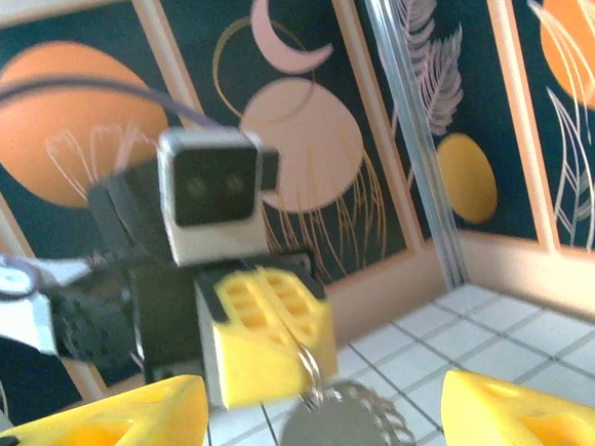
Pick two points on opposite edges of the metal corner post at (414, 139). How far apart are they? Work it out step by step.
Real span ≈ 5.2 cm
Endpoints: (405, 142), (430, 135)
Span in pixels = √((430 − 405)² + (142 − 135)²) = 26 px
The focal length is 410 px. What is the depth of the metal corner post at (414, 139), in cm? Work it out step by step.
Depth = focal length × real span / span in pixels = 410 × 5.2 / 26 = 82.0 cm
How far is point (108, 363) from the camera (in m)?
0.279
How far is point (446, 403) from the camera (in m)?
0.091
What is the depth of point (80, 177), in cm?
67.7
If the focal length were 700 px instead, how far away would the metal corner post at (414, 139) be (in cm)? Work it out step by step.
Depth = focal length × real span / span in pixels = 700 × 5.2 / 26 = 140.0 cm
